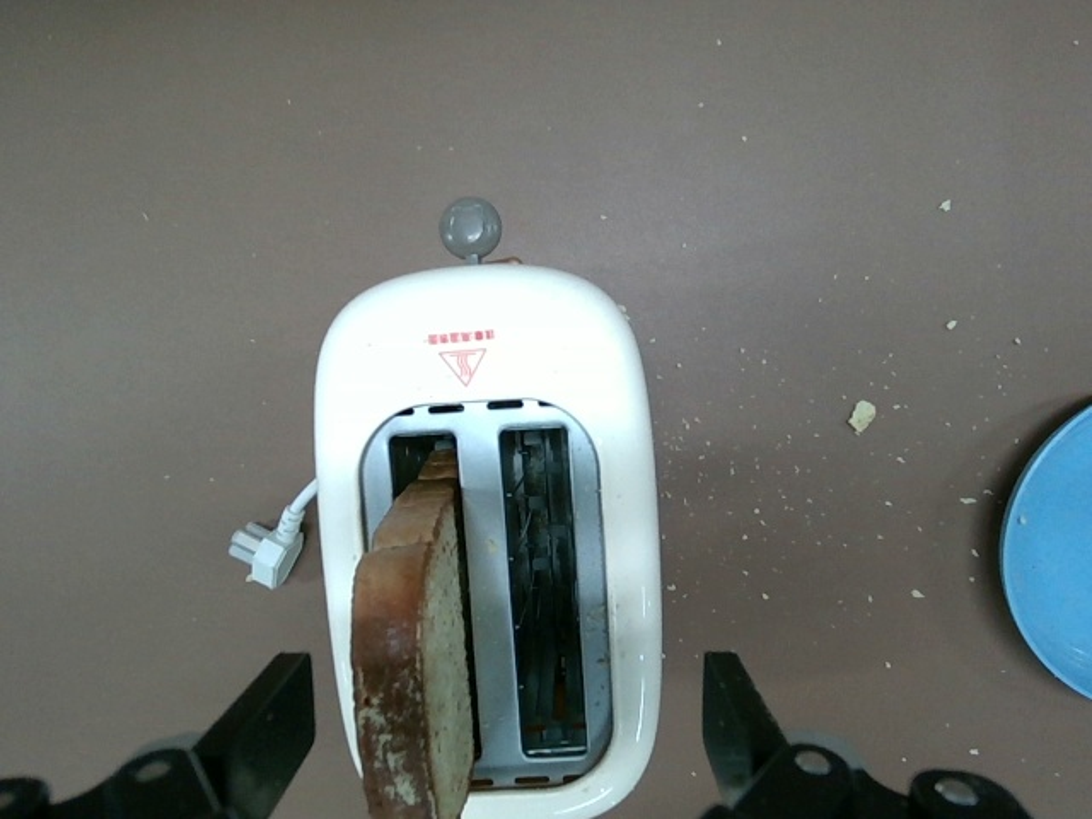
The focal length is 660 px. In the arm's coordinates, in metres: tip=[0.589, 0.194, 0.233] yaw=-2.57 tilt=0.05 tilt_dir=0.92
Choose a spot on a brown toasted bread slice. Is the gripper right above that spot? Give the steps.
Brown toasted bread slice: pixel (417, 645)
Where the gripper would land: (537, 546)
Error right in the image ≈ -0.027 m
Error up in the image ≈ -0.001 m
Image right, in the arm's axes = (cos(yaw), sin(yaw)) = (cos(-2.57), sin(-2.57)) = (-0.841, -0.541)
Image up, in the arm's axes = (-sin(yaw), cos(yaw)) = (0.541, -0.841)
Move = error right × image right + error up × image up = -0.027 × (-0.841, -0.541) + (-0.001) × (0.541, -0.841) = (0.022, 0.015) m
Goal = tip + move = (0.589, 0.194) + (0.022, 0.015) = (0.611, 0.209) m
Distance to move = √(0.022² + 0.015²) = 0.027 m
Lined up (within 0.02 m)? 0.027 ≥ 0.02, so no
